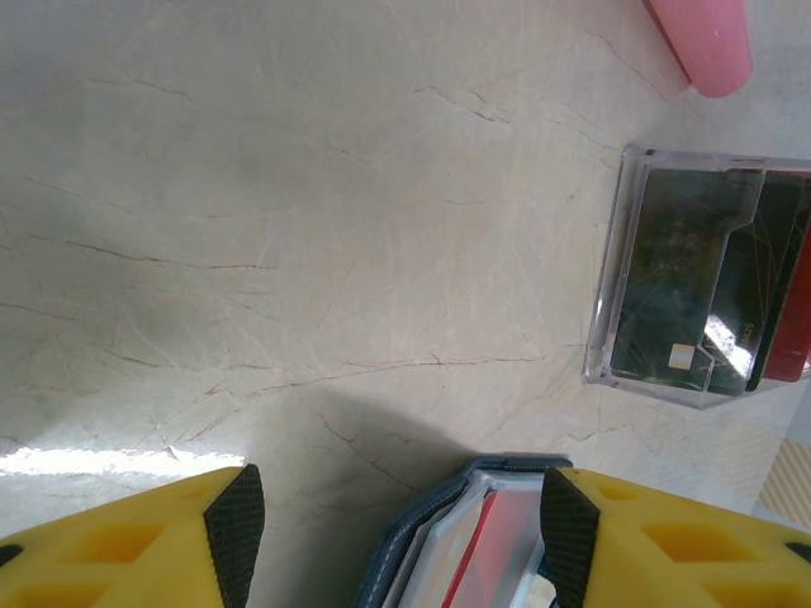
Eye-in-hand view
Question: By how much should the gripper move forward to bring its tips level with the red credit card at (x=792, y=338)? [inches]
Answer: Along where the gripper points, the separation between its tips and the red credit card at (x=792, y=338) is 3.4 in.

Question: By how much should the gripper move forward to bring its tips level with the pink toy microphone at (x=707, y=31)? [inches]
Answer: Along where the gripper points, the separation between its tips and the pink toy microphone at (x=707, y=31) is 5.3 in.

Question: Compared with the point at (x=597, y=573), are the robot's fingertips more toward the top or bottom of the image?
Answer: The robot's fingertips are closer to the top edge than the point at (x=597, y=573).

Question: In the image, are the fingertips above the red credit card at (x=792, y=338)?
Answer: No.

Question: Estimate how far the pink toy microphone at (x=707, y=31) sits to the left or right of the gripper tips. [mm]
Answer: The horizontal offset in the image from the tool tip to the pink toy microphone at (x=707, y=31) is 111 mm to the right.

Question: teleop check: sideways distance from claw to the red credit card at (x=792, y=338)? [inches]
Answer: For the fingers to line up with the red credit card at (x=792, y=338), the hand should shift 5.6 in to the right.

